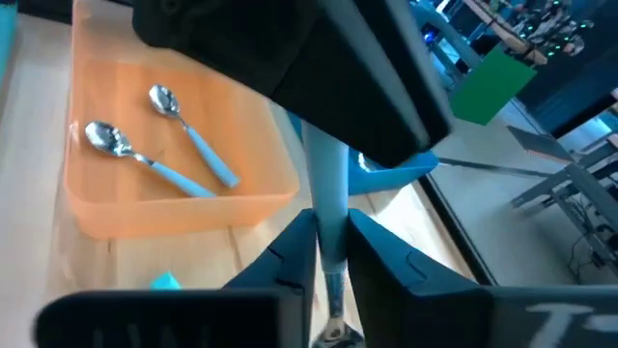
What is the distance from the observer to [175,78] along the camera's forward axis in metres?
0.411

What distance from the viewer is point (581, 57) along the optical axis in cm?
365.2

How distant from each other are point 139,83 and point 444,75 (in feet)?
12.526

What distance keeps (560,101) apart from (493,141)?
5.160 feet

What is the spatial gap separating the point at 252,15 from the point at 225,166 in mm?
293

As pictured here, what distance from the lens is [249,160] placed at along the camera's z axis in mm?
380

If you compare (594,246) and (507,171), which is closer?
(594,246)

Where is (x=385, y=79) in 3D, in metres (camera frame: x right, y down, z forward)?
(0.017, -0.020, 0.068)

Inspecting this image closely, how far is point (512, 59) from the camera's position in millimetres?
2838

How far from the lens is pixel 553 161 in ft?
13.007

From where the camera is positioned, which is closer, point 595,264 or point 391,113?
point 391,113

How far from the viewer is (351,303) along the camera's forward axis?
334 mm

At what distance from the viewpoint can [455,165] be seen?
262.6 centimetres

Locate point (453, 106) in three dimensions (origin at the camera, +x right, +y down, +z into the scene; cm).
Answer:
(147.3, -67.9, 318.0)

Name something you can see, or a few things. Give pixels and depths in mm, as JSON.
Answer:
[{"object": "orange tray", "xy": [179, 209], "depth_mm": 253}, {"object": "pale-blue-handled spoon", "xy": [326, 179], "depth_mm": 95}]

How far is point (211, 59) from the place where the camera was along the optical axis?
3.30 inches

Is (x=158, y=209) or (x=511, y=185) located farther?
(x=511, y=185)

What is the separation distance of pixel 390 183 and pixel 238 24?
15.75 inches
